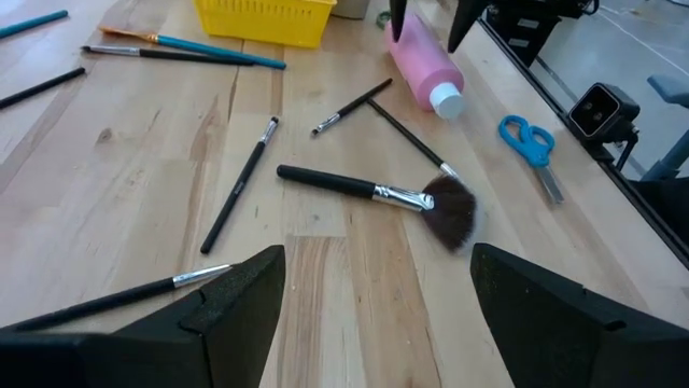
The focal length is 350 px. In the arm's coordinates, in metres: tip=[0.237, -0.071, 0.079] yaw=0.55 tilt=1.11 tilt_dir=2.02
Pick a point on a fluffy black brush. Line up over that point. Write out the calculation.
Fluffy black brush: pixel (398, 196)
Where the gripper would land: (333, 356)
Offset right in the image ≈ 0.042 m
Offset up in the image ≈ 0.108 m
Image right, in the arm's axes = (cos(yaw), sin(yaw)) = (cos(0.55), sin(0.55)) = (0.853, 0.523)
Image up, in the arm's axes = (-sin(yaw), cos(yaw)) = (-0.523, 0.853)
Move = offset right × image right + offset up × image up = 0.042 × (0.853, 0.523) + 0.108 × (-0.523, 0.853) = (-0.021, 0.114) m
New position = tip + move = (0.237, -0.071) + (-0.021, 0.114) = (0.216, 0.043) m
Length of the move = √((-0.021)² + 0.114²) = 0.116 m
Lined up before the move (within 0.02 m)? 0.116 ≥ 0.02, so no
